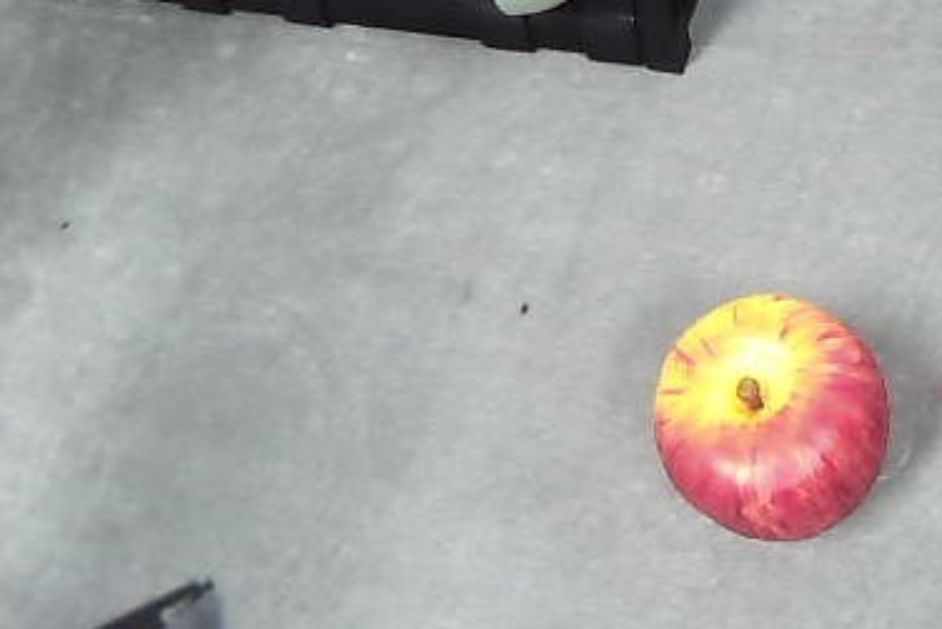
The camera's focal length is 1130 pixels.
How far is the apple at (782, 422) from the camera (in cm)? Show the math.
Actual span ≈ 7.0 cm
Edges: (669, 352), (873, 479)
Apparent span = √((873 − 669)² + (479 − 352)²) = 240 px
Distance from the camera = focal length × actual span ÷ apparent span = 1130 × 7.0 ÷ 240 = 33.0 cm
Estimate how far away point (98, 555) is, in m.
0.415
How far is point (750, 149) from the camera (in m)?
0.435
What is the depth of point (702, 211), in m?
0.427
